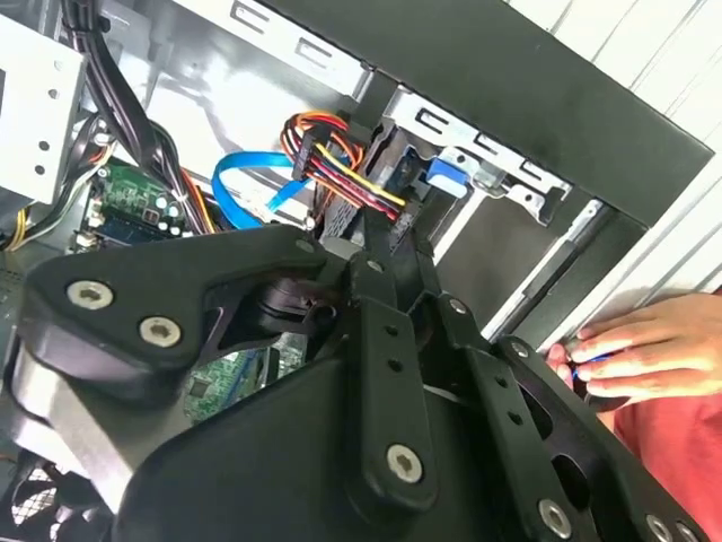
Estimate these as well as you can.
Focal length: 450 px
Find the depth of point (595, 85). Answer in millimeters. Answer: 153 mm.
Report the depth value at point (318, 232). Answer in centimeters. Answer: 27.5 cm.
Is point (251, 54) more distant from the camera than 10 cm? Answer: Yep.
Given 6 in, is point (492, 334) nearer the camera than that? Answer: Nope.
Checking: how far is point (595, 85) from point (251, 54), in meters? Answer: 0.225 m.
